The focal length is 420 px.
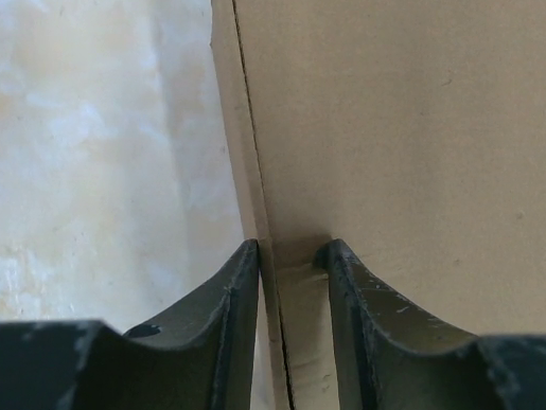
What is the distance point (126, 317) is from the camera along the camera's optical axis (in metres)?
0.193

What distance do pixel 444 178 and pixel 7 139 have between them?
7.20 inches

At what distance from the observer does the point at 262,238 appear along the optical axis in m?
0.146

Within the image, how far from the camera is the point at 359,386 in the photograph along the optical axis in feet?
0.233

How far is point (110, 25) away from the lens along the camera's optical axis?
0.188 metres

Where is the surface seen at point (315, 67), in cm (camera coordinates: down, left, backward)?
(-4.9, -1.5, -14.7)

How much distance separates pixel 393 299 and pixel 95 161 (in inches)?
5.89

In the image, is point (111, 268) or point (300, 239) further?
point (111, 268)

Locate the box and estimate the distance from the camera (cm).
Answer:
[428, 134], 15.4 cm

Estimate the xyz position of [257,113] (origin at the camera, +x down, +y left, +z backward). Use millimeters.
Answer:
(-32, 5, -144)

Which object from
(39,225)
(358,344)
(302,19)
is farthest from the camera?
(39,225)

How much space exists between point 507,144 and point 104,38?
7.03 inches

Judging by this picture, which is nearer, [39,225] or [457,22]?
[457,22]

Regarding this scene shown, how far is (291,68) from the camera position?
5.73 inches

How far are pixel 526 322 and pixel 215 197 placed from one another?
0.145 metres

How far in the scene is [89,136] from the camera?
188mm

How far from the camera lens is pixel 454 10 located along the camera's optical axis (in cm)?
15.3

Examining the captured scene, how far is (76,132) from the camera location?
7.36 inches
